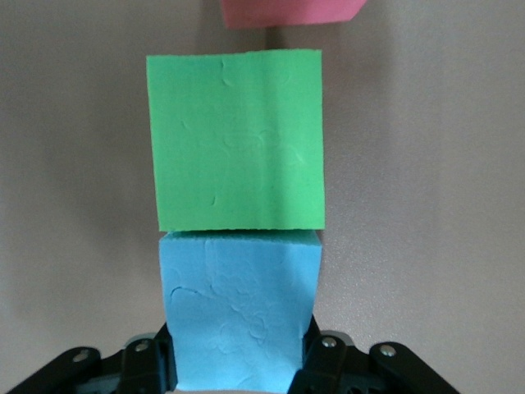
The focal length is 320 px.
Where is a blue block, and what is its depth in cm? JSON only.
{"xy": [239, 287], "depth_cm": 11.1}
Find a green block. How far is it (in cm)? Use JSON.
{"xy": [238, 118], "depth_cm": 10.5}
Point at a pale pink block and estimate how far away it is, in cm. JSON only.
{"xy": [241, 14], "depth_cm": 14.4}
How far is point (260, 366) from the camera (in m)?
0.117
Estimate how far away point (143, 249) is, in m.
0.175
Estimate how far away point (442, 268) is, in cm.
17.3
